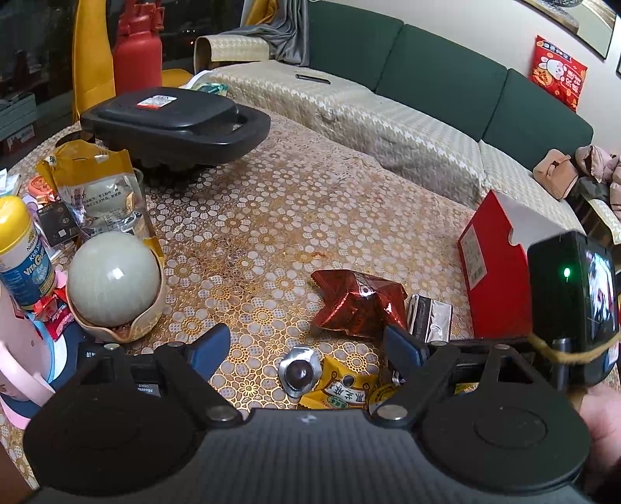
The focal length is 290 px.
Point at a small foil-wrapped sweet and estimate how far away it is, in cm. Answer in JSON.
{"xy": [361, 301], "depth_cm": 24.7}
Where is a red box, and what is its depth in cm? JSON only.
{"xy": [495, 242], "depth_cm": 31.2}
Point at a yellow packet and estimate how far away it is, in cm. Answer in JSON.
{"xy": [341, 389], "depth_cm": 21.0}
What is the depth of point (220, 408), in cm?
6.2
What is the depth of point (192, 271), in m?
0.287
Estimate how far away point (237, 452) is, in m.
0.047
